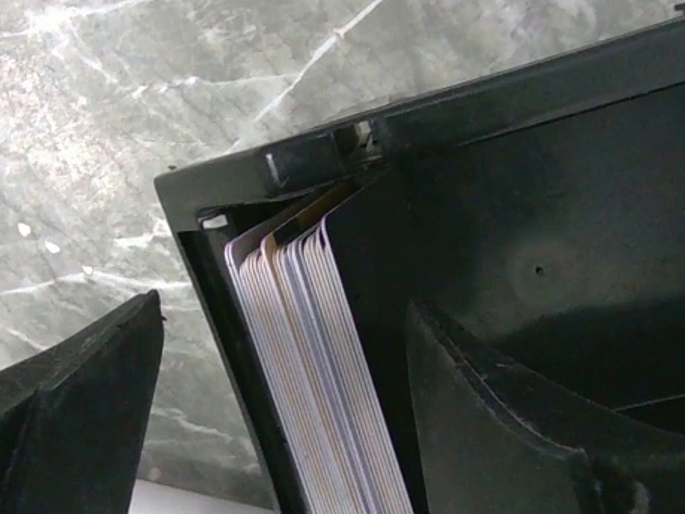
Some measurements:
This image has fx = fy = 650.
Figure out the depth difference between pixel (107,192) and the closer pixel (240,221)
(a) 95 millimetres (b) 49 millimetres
b

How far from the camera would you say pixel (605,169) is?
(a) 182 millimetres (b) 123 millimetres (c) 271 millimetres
a

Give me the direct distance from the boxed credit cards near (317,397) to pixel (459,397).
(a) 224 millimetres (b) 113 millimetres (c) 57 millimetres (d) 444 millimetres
c

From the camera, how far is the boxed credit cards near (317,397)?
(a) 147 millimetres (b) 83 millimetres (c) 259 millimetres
a

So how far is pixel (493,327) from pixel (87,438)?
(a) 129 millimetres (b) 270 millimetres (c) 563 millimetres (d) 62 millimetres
a

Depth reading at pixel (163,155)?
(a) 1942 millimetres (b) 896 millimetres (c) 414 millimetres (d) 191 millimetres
d

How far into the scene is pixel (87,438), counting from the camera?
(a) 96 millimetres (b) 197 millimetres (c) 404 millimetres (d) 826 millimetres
a

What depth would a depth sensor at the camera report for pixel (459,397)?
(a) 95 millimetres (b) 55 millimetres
a

